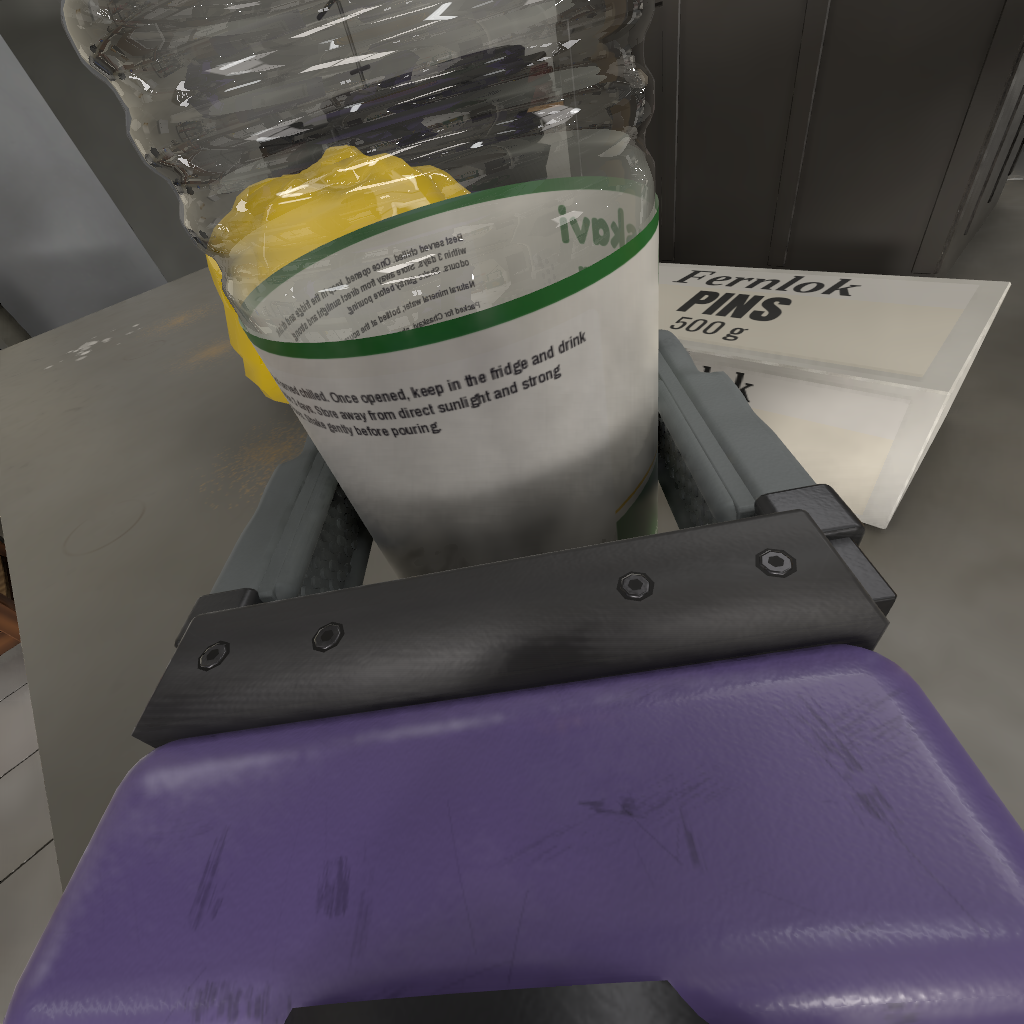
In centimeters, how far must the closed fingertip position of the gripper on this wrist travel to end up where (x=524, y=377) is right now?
7.6

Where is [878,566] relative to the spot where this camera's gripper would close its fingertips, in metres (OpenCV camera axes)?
(0.192, 0.061, 0.092)

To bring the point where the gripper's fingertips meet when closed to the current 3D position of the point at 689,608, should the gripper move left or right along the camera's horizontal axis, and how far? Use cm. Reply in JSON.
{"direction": "right", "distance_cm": 2.6}

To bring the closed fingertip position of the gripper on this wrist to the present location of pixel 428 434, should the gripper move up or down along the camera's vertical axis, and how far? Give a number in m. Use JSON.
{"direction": "down", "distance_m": 0.020}

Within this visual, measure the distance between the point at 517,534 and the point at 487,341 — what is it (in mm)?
41

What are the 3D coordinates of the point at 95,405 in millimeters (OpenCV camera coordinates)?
(-587, -150, 665)

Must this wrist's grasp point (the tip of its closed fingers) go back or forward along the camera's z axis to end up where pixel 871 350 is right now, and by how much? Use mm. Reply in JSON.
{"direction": "forward", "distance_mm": 82}

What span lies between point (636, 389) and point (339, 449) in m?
0.059

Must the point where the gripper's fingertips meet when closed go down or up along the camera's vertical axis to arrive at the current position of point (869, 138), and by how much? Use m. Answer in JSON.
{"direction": "up", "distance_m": 0.252}

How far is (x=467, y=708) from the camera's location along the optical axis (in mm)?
55

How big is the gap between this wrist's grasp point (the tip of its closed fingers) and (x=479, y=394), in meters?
0.076

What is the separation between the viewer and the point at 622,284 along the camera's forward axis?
0.077m

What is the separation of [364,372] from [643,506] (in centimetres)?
7.3

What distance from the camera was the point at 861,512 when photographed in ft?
0.848

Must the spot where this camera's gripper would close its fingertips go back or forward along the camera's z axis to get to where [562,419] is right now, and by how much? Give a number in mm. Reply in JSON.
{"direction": "back", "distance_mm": 67}

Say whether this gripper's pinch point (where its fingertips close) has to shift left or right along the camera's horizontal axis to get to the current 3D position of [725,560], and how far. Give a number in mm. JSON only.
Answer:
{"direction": "right", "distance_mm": 32}

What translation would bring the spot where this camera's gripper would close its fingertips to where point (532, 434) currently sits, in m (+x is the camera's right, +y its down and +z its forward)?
(0.008, 0.020, -0.067)

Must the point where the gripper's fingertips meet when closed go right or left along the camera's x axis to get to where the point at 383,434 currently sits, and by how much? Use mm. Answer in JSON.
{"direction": "left", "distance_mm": 18}

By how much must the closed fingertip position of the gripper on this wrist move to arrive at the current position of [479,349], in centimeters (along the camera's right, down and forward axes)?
(-0.1, 0.9, -8.0)

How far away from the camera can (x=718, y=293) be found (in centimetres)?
31.2
